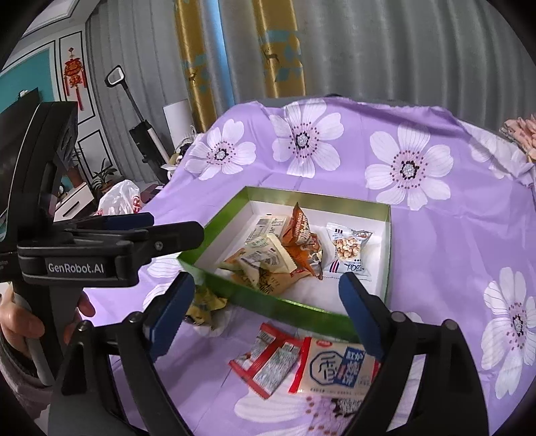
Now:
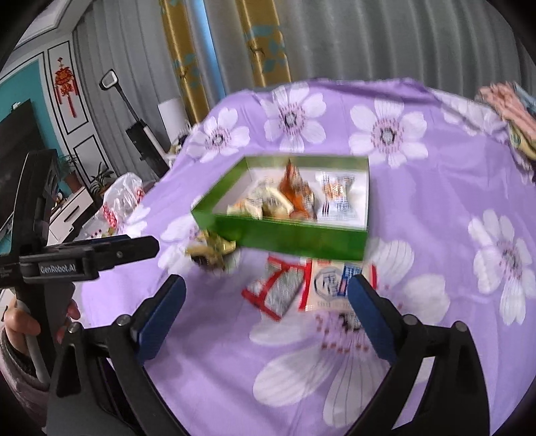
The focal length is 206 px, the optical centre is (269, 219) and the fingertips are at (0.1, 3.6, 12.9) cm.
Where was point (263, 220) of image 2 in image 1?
[259, 289]
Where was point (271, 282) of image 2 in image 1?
[262, 359]
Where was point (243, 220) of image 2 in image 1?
[236, 285]
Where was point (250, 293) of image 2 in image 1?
[238, 365]
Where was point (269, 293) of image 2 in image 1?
[258, 371]
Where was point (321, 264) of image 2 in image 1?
[321, 344]
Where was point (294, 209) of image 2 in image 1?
[298, 267]
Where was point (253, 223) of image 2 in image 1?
[248, 289]
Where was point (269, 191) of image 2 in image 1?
[269, 240]
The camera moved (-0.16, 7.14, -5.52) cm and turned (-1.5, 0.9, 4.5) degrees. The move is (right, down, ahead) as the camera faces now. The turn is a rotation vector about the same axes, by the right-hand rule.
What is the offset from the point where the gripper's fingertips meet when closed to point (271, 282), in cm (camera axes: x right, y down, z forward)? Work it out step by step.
Match in image 1: (262, 359)
Lens distortion: too large to triangulate
Depth: about 24.6 cm
Right of the camera: about 0.3 cm
Down from the camera: about 7.8 cm
From the fingertips = (right, down, depth) - fingertips = (0.3, 7.8, 24.6) - (0.1, 3.6, 12.9) = (0.2, 4.2, 11.7) cm
Between the fingers? no
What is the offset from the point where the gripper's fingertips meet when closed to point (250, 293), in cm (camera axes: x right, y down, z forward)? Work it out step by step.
Match in image 1: (238, 365)
Lens distortion: too large to triangulate
Depth: about 25.1 cm
Right of the camera: about -2.4 cm
Down from the camera: about 9.5 cm
From the fingertips = (right, down, depth) - fingertips = (-2.4, 9.5, 25.1) - (0.1, 3.6, 12.9) = (-2.5, 5.9, 12.2) cm
Between the fingers? no
